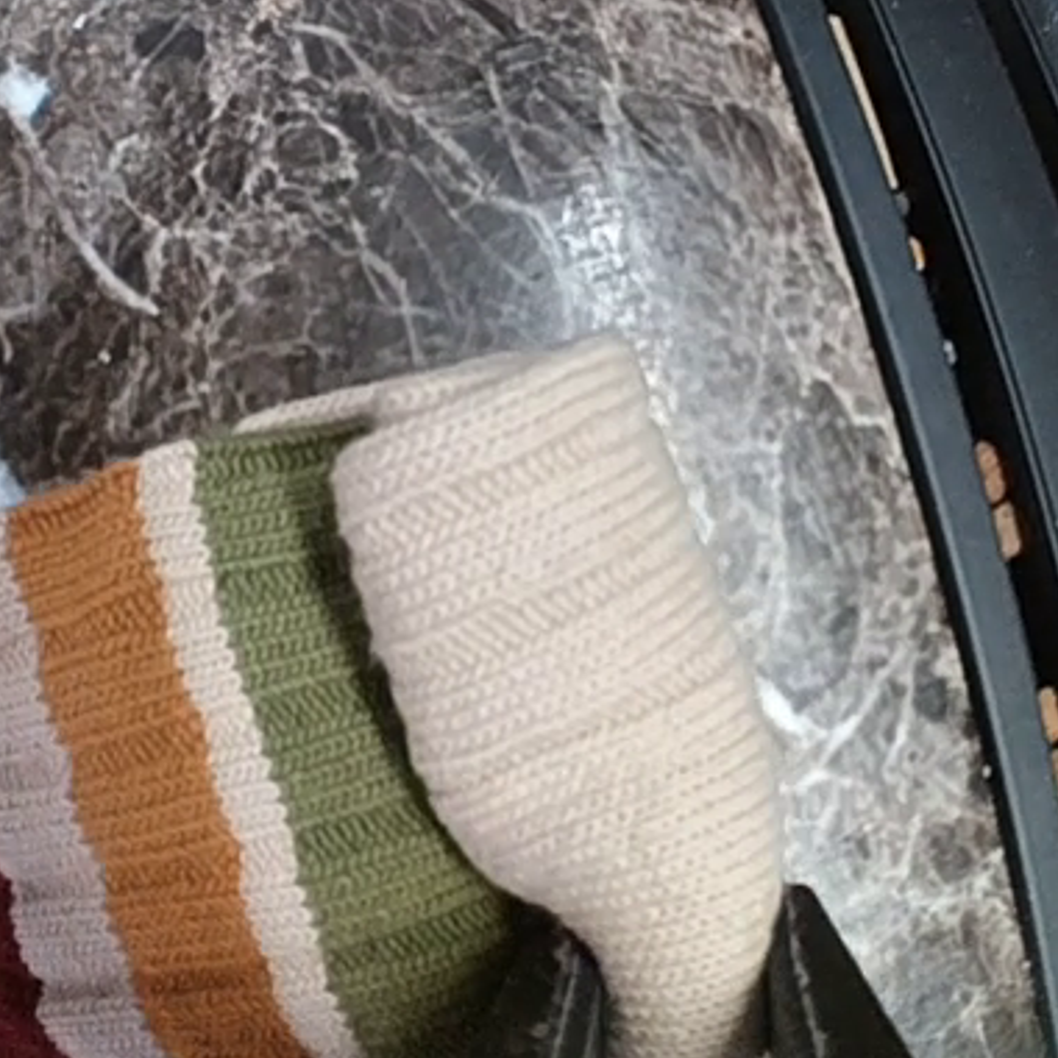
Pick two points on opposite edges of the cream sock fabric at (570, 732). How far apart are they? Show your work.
True size ≈ 3.1 cm
Edges: (426, 781), (748, 674)
Apparent size = √((748 - 426)² + (781 - 674)²) = 339 px
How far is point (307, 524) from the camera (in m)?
0.087
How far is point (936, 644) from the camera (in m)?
0.117
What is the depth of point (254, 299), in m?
0.102
